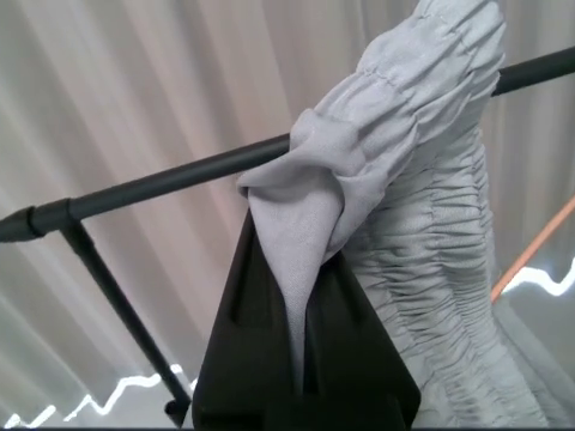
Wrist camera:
Prompt: Pixel (121, 44) or pixel (137, 358), which one's closer? Reply in plain English.
Response: It's pixel (121, 44).

Prompt: Camera-wise, pixel (119, 371) or pixel (138, 74), which is closer? Reply in plain English.
Response: Should be pixel (138, 74).

Prompt: What's the depth of pixel (250, 159) in this frame in m? Reply in plain English.
Response: I'd estimate 0.399 m.

